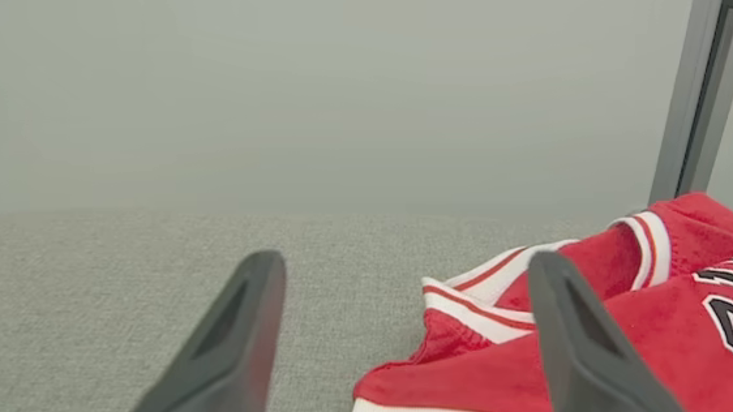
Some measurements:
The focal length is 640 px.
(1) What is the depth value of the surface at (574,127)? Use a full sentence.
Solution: The camera's distance to the surface at (574,127) comes out to 69.2 cm.
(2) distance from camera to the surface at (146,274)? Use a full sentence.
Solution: The range from the camera to the surface at (146,274) is 37.5 cm.
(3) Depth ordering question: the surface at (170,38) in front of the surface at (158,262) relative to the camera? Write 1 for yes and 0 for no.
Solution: 0
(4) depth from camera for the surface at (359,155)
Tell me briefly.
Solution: The camera depth at the surface at (359,155) is 74.0 cm.
